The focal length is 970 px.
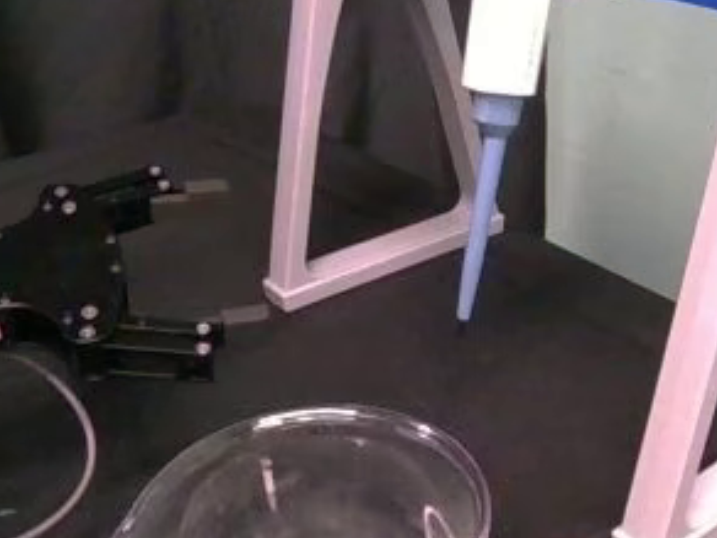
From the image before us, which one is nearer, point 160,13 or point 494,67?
point 494,67

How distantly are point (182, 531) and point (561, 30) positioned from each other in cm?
77.0

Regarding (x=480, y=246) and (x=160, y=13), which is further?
(x=160, y=13)

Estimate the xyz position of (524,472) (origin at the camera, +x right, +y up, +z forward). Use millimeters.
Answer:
(76, -93, 432)

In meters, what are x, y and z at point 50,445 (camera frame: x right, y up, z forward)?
(-0.146, -0.085, 0.473)

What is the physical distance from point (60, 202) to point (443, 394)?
7.97 inches

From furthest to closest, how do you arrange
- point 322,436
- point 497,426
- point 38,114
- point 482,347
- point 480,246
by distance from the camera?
point 38,114, point 482,347, point 497,426, point 480,246, point 322,436

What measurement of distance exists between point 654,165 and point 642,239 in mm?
82

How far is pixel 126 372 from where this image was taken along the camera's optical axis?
1.261 ft

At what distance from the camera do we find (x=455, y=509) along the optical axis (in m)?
0.26

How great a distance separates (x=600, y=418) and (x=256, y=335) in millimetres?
201

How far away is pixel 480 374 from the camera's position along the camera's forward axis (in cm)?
50.4

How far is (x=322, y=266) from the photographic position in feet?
1.95

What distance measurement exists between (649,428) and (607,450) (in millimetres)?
87

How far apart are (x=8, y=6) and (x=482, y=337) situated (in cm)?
47.4

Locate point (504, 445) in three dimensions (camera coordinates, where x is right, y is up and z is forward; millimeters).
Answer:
(70, -84, 451)

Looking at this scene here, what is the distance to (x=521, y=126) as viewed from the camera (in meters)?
0.92

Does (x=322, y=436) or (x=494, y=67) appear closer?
(x=322, y=436)

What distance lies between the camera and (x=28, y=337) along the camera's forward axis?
39.0 cm

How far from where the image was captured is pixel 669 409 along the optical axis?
1.138 ft

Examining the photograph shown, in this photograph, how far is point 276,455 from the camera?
0.935ft

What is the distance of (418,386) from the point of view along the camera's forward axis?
1.635 feet

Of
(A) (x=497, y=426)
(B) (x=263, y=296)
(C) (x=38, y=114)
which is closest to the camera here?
(A) (x=497, y=426)
